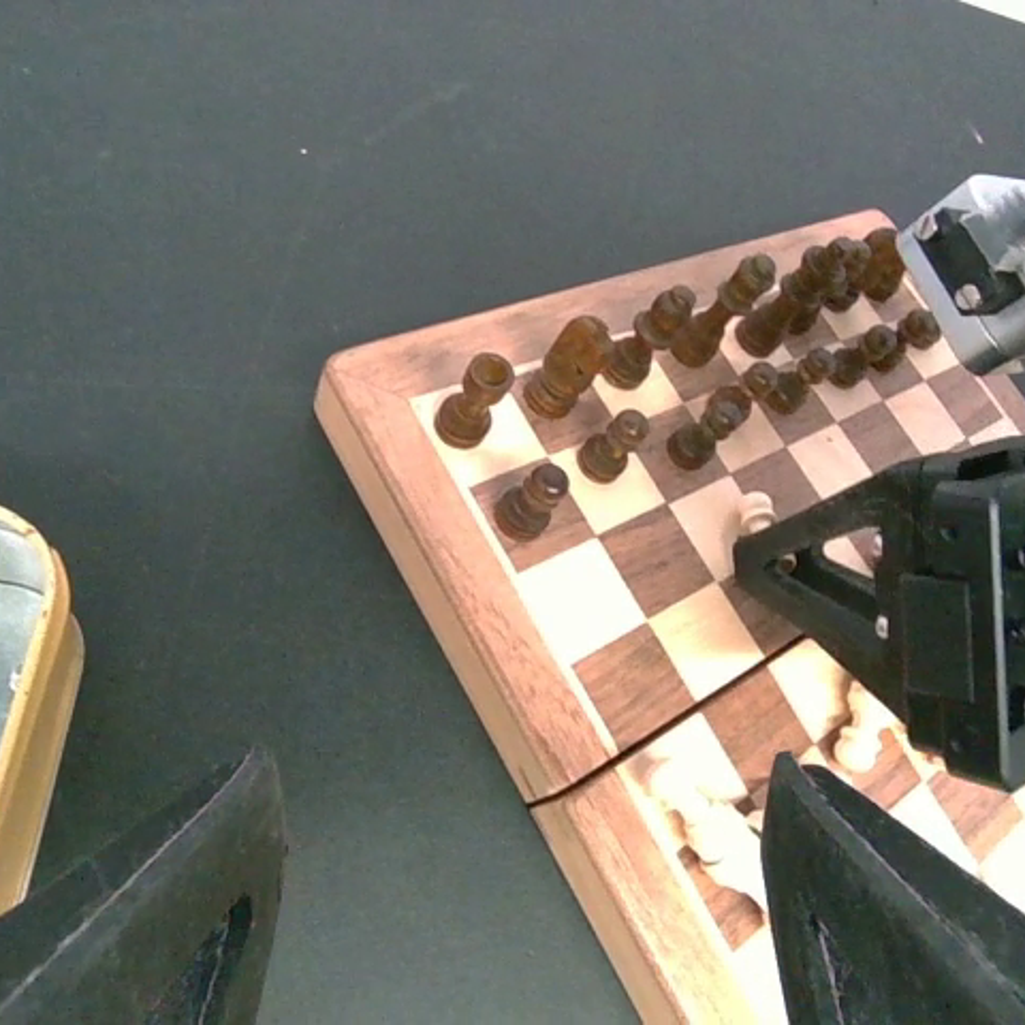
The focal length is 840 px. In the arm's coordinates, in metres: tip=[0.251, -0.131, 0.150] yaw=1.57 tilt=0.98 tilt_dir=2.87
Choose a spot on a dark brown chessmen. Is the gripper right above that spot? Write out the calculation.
Dark brown chessmen: at (464, 415)
Spot straight below the gripper: (321, 886)
Error right in the image: about 0.020 m
Error up in the image: about 0.125 m
Image right, in the arm's axes = (cos(yaw), sin(yaw)) = (cos(1.57), sin(1.57)) = (0.001, 1.000)
Image up, in the arm's axes = (-sin(yaw), cos(yaw)) = (-1.000, 0.001)
Move = error right * image right + error up * image up = 0.020 * (0.001, 1.000) + 0.125 * (-1.000, 0.001) = (-0.125, 0.020) m
New position = tip + move = (0.251, -0.131) + (-0.125, 0.020) = (0.126, -0.111) m
Length of the move = sqrt((-0.125)^2 + 0.020^2) = 0.127 m
Lined up (within 0.02 m)? 0.127 >= 0.02, so no
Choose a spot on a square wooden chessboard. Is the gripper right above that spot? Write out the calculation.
Square wooden chessboard: at (607, 645)
Spot straight below the gripper: (321, 886)
Error right in the image: about 0.070 m
Error up in the image: about 0.066 m
Image right, in the arm's axes = (cos(yaw), sin(yaw)) = (cos(1.57), sin(1.57)) = (0.001, 1.000)
Image up, in the arm's axes = (-sin(yaw), cos(yaw)) = (-1.000, 0.001)
Move = error right * image right + error up * image up = 0.070 * (0.001, 1.000) + 0.066 * (-1.000, 0.001) = (-0.066, 0.070) m
New position = tip + move = (0.251, -0.131) + (-0.066, 0.070) = (0.185, -0.061) m
Length of the move = sqrt((-0.066)^2 + 0.070^2) = 0.096 m
Lined up (within 0.02 m)? 0.096 >= 0.02, so no
